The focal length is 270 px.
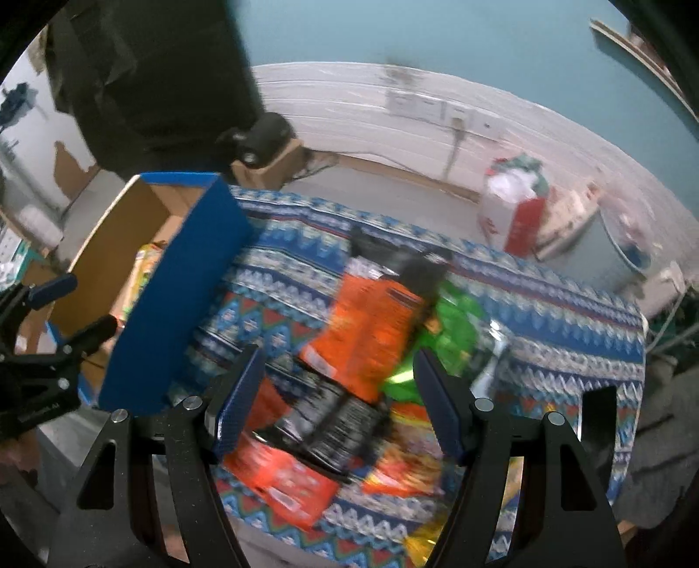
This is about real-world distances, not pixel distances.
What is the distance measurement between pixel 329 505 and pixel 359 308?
0.205 m

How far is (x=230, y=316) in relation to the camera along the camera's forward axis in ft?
0.990

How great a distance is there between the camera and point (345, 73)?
62.4cm

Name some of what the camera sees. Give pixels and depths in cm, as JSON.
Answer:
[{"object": "large orange bag", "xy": [371, 332], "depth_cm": 22.3}, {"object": "black packet", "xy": [332, 420], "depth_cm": 21.4}]

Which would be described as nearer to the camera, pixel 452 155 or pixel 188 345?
pixel 188 345

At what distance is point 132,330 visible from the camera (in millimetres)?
207

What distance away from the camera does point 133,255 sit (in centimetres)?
37.8

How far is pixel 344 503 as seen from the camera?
7.99 inches

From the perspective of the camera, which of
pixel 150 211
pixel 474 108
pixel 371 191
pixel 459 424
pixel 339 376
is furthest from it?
pixel 371 191

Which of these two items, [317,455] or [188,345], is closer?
[317,455]

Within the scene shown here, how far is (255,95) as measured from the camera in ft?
2.619

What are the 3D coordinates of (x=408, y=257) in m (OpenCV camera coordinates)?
(0.056, -0.020, 0.211)

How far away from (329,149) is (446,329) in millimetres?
905

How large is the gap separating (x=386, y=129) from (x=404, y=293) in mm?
744

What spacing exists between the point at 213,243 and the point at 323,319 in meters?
0.163

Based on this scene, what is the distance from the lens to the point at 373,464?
0.704ft

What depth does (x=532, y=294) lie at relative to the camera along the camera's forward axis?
10.61 inches

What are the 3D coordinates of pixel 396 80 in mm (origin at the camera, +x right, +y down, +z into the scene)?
(161, -566, 584)
